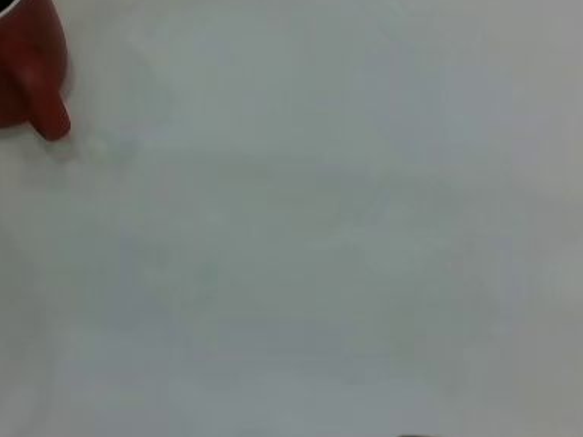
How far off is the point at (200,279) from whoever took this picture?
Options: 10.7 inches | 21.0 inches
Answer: 21.0 inches
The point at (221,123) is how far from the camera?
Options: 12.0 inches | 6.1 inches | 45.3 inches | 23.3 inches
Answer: 23.3 inches
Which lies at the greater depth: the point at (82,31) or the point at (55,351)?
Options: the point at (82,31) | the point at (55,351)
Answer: the point at (82,31)
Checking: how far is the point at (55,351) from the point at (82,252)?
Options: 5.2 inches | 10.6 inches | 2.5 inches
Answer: 2.5 inches
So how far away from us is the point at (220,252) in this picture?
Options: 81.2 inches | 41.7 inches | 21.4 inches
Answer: 21.4 inches
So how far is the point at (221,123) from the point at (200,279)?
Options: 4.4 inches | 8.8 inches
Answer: 4.4 inches
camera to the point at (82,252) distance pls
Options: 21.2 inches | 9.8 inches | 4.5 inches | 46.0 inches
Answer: 21.2 inches
